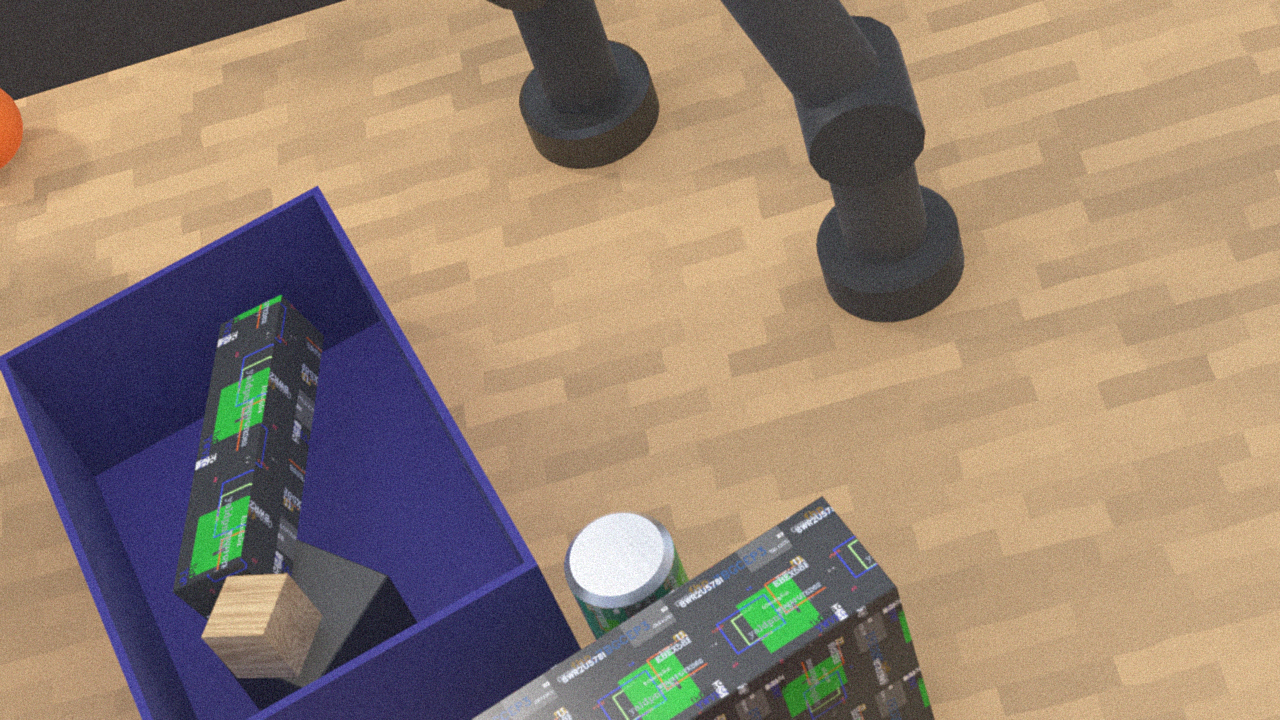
The camera depth at the box at pixel x=250, y=453 is 120 cm.
Measured in 3D, the distance from the block at pixel x=262, y=626 to the box at pixel x=250, y=453 is 12 cm.
The z-distance from the camera to the block at pixel x=262, y=626 is 112 cm.
